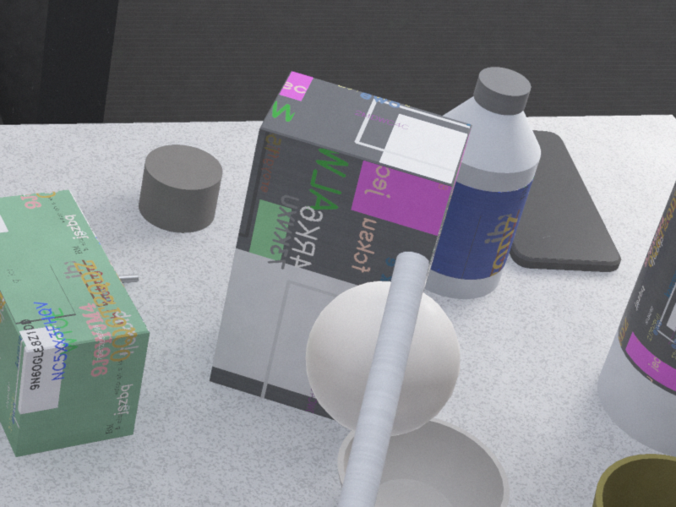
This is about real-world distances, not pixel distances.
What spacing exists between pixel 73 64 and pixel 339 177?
1328 millimetres

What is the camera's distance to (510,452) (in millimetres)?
852

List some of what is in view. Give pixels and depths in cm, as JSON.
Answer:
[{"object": "box", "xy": [327, 223], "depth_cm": 77.5}, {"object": "cylinder", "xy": [180, 188], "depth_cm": 93.0}]

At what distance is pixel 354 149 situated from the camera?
2.475ft

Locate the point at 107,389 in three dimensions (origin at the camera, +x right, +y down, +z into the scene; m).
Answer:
(-0.112, 0.066, 0.777)

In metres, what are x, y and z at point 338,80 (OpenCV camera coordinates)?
(0.001, -0.279, 2.584)

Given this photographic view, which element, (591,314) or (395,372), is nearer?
(395,372)

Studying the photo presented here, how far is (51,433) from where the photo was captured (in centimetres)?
77.9

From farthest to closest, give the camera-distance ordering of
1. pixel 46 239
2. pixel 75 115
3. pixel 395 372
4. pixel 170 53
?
pixel 170 53 → pixel 75 115 → pixel 46 239 → pixel 395 372

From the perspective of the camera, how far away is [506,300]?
959mm

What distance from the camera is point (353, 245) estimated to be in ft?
2.56

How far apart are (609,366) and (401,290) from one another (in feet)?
1.20

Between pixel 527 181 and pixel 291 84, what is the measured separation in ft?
0.61

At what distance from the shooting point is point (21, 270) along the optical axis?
78.2 centimetres

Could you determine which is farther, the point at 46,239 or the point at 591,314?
the point at 591,314

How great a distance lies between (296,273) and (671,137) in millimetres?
454

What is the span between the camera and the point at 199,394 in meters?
0.84

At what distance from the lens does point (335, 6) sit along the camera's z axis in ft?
9.13
